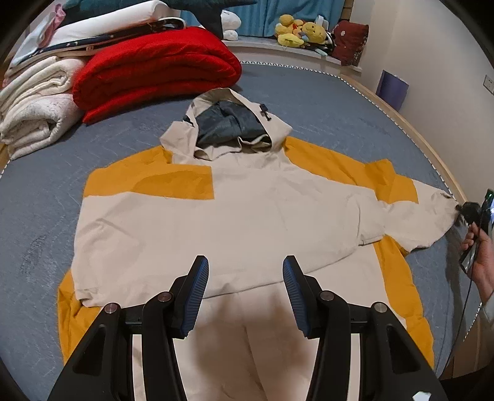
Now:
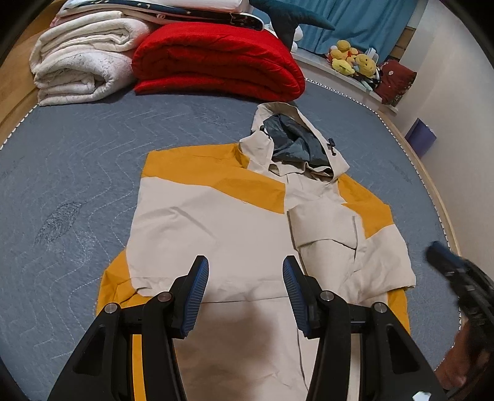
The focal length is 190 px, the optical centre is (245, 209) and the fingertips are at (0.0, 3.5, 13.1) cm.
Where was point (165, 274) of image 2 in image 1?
[99, 283]
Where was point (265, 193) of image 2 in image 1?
[186, 182]
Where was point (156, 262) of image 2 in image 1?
[91, 273]
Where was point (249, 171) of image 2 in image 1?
[173, 164]
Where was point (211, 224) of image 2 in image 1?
[132, 227]
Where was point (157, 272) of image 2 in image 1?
[93, 282]
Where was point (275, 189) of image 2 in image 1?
[198, 175]
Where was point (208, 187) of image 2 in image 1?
[128, 192]
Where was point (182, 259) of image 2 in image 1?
[110, 266]
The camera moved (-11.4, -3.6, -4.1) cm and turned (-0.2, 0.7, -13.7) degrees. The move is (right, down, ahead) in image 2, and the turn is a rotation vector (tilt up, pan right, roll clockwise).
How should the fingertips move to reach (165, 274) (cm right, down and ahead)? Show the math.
Match in image 1: (99, 283)
Lens distortion: too large to triangulate
Depth by eye ≈ 22.1 cm
Right of the camera ≈ -10.4 cm
Down from the camera ≈ 8.3 cm
From the fingertips = (right, down, depth) - fingertips = (-10.4, 8.3, 22.1) - (0.0, 3.5, 13.1) = (-10.4, 4.8, 9.0) cm
Between the fingers? no
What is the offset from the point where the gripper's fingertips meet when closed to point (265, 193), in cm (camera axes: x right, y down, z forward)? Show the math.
Match in image 1: (186, 182)
Lens distortion: small
Corrected for the turn = (186, 182) rotated by (0.2, -0.7, 13.7) degrees = (192, 168)
Parallax in x = 192 - 265 = -73 px
Pixels from centre = 192 - 245 = -53 px
Depth = (focal length * move right - pixels from centre * move ahead) / parallax = (190 * (-11.4) - (-53) * (-4.1)) / (-73) = (-2166 - 217.3) / (-73) = -2383.3 / (-73) = 32.6 cm
Right of the camera = (x - centre x) * depth / focal length = (265 - 245) * 32.6 / 190 = 3.4 cm
Down from the camera = (y - centre y) * depth / focal length = (193 - 209) * 32.6 / 190 = -2.7 cm
From the fingertips = (right, down, depth) - fingertips = (3.4, -2.7, 32.6) - (0.0, 3.5, 13.1) = (3.4, -6.2, 19.5) cm
Between the fingers? no
